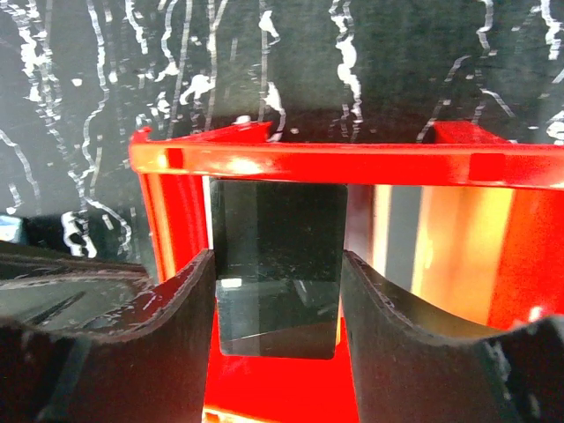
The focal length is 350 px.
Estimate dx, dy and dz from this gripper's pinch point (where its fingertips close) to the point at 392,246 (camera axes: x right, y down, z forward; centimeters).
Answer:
(5.5, -0.4, 2.4)

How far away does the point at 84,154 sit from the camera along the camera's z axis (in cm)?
22.1

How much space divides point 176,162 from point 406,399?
89mm

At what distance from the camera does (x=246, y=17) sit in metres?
0.164

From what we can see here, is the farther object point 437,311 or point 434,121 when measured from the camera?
point 434,121

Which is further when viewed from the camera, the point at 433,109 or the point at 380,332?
the point at 433,109

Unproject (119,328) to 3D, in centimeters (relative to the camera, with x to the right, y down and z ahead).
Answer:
(-3.3, 2.3, 6.9)

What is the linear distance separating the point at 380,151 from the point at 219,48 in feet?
0.396

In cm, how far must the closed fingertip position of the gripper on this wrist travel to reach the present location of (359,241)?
4.9

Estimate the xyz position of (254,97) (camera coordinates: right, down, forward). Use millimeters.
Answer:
(-16, -60, 176)

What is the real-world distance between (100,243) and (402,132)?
211 millimetres

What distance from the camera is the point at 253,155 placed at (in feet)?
0.327

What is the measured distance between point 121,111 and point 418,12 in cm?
16.5

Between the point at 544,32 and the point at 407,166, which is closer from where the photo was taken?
the point at 407,166

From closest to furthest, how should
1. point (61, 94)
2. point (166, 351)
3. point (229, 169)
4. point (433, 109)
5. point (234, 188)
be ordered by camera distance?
1. point (166, 351)
2. point (229, 169)
3. point (234, 188)
4. point (433, 109)
5. point (61, 94)

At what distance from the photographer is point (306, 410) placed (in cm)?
14.7

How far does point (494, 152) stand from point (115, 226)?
0.740 ft

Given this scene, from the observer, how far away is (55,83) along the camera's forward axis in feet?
0.685

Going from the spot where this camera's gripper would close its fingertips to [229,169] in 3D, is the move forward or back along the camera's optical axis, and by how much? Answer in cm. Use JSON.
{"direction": "back", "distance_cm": 4.5}

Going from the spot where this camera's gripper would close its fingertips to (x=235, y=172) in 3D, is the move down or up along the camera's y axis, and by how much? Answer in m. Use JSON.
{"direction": "up", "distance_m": 0.032}

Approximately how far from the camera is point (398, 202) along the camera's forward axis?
166 mm

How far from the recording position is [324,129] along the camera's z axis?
17.1 cm

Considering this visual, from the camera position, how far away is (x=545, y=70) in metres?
0.137

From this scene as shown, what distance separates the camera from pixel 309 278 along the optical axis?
0.448ft

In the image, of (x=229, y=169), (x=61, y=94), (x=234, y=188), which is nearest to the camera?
(x=229, y=169)

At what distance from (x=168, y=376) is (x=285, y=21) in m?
0.153

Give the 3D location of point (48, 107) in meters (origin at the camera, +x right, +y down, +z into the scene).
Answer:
(-0.151, -0.069, 0.216)
